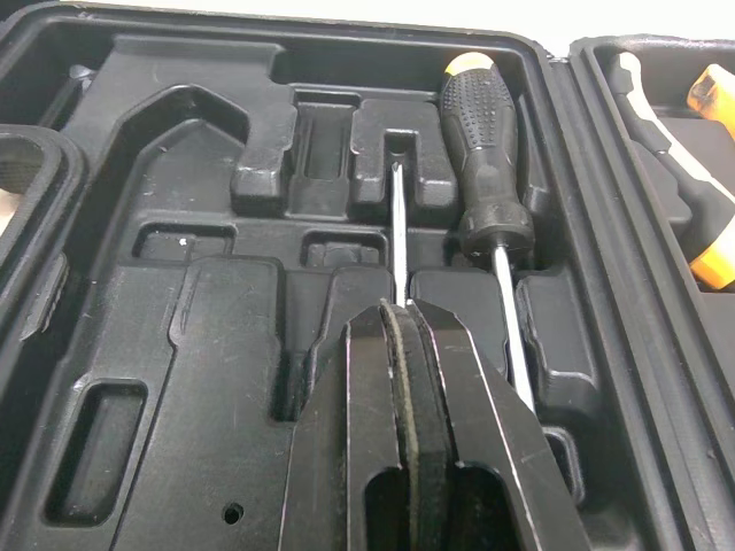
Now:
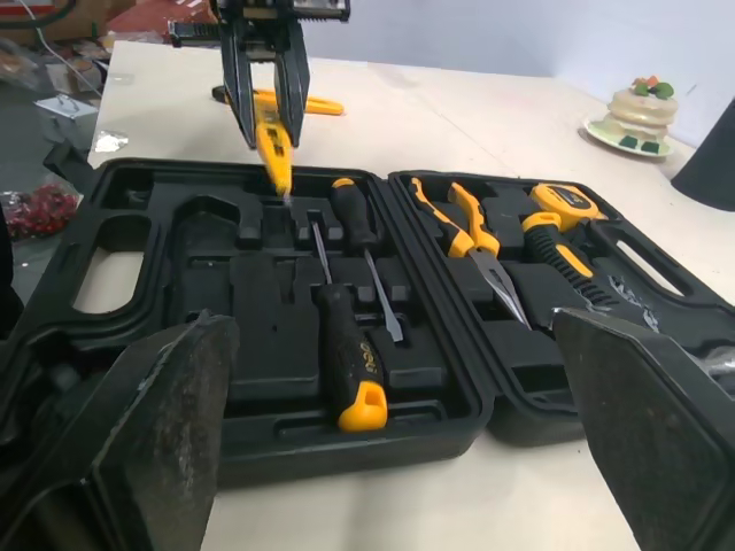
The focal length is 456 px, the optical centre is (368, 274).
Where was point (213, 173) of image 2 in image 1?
[219, 39]
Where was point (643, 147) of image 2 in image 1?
out of view
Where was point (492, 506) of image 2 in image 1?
out of view
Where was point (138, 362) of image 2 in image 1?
on the gripper
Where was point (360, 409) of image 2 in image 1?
out of view
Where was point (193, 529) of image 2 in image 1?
on the gripper
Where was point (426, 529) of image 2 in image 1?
out of view
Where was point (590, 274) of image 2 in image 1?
out of view
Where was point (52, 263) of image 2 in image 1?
out of view
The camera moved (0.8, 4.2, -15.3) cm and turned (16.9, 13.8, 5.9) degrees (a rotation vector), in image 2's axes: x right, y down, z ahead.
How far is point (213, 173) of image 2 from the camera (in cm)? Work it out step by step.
Same point in image 1: (219, 39)
Lens distortion: small
Without the rotation = (219, 39) rotated by (-16.9, -13.8, -5.9) degrees = (89, 196)
Disparity in x = 89 - 213 = -124 px
Pixels from centre = 89 - 368 = -279 px
Depth = (focal length * move right - pixels from centre * move ahead) / disparity = (456 * 0.8 - (-279) * (-15.3)) / (-124) = (364.8 - 4268.7) / (-124) = -3903.9 / (-124) = 31.5 cm
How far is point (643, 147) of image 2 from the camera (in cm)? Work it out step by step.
Same point in image 1: out of view, so can't triangulate
Estimated depth ≈ 59.8 cm
